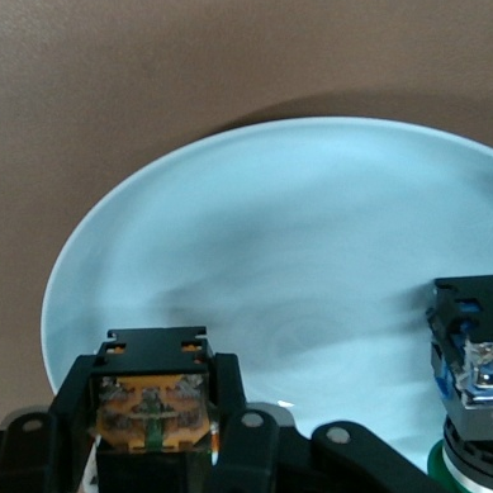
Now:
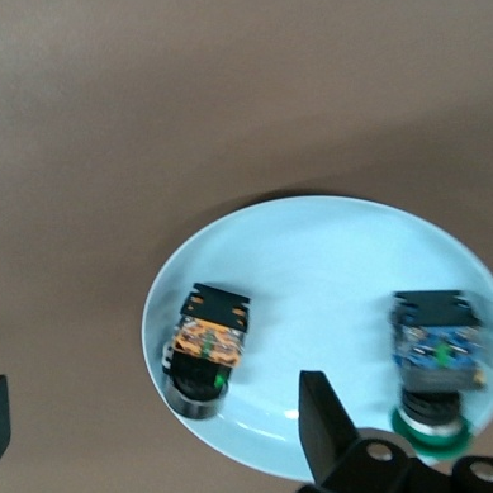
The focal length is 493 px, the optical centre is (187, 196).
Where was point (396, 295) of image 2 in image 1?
[438, 285]
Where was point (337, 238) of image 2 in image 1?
[346, 198]
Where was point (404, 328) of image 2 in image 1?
[462, 343]
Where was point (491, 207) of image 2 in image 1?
out of view
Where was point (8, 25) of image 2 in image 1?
out of view
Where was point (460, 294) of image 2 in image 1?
out of view
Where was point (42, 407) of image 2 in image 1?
out of view
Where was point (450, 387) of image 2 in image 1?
out of view
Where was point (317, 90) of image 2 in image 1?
out of view
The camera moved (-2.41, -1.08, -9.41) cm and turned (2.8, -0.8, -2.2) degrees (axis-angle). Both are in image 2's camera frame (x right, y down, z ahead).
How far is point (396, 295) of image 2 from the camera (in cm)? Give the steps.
Match in image 1: (438, 285)
Lens distortion: small
Corrected for the turn = (438, 285) rotated by (-2.8, 0.8, 2.2) degrees = (445, 321)
Disparity in x = 445 − 396 = 49 px
Pixels from centre = 445 − 187 = 258 px
Depth = (focal length × move right − pixels from centre × move ahead) ÷ disparity = (493 × (-2.41) − 258 × (-9.41)) ÷ 49 = (-1188.13 − (-2427.78)) ÷ 49 = 1239.65 ÷ 49 = 25.3 cm
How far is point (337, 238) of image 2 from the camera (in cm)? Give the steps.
Match in image 1: (346, 198)
Lens distortion: small
Corrected for the turn = (346, 198) rotated by (-2.8, 0.8, 2.2) degrees = (353, 228)
Disparity in x = 353 − 337 = 16 px
Pixels from centre = 353 − 187 = 166 px
Depth = (focal length × move right − pixels from centre × move ahead) ÷ disparity = (493 × (-2.41) − 166 × (-9.41)) ÷ 16 = (-1188.13 − (-1562.06)) ÷ 16 = 373.93 ÷ 16 = 23.4 cm
